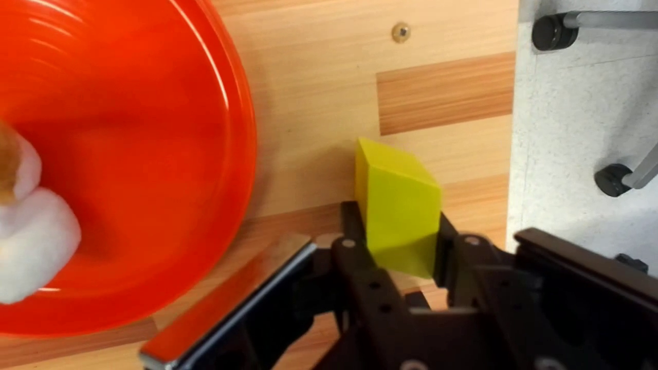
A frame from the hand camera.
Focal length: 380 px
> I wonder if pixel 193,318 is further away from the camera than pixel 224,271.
No
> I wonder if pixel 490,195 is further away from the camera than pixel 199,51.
Yes
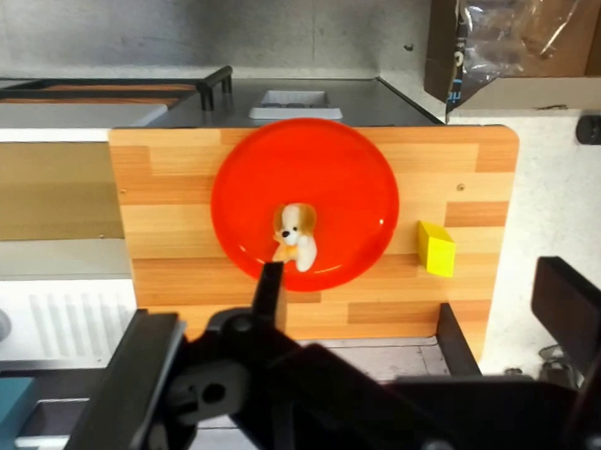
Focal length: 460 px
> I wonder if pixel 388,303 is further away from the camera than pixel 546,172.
No
